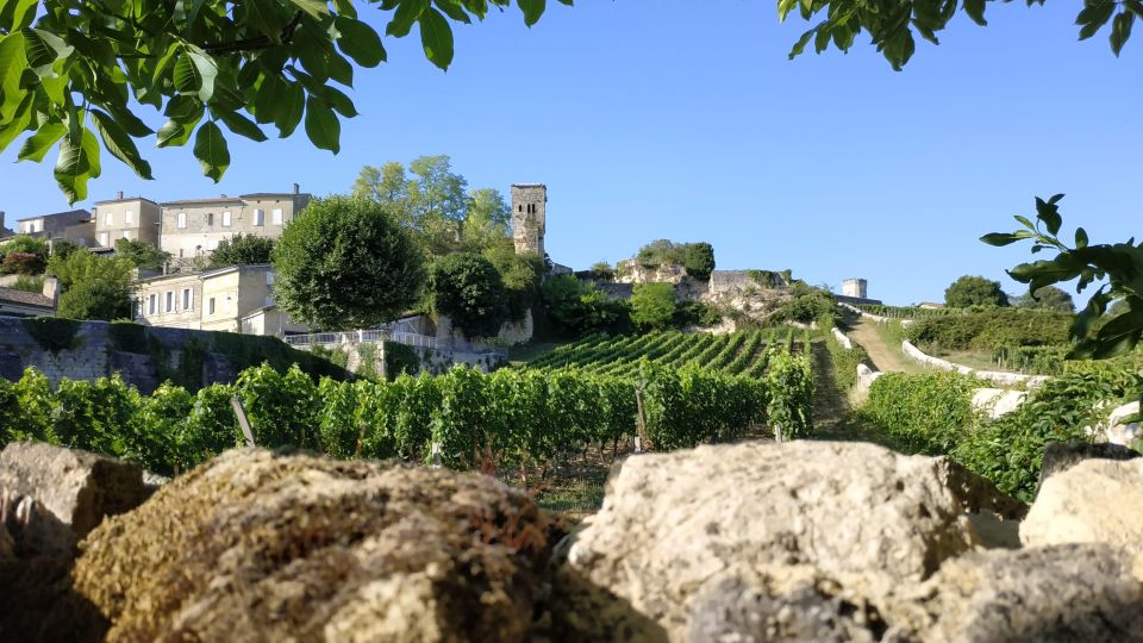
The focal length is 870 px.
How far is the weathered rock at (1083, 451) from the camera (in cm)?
259.4
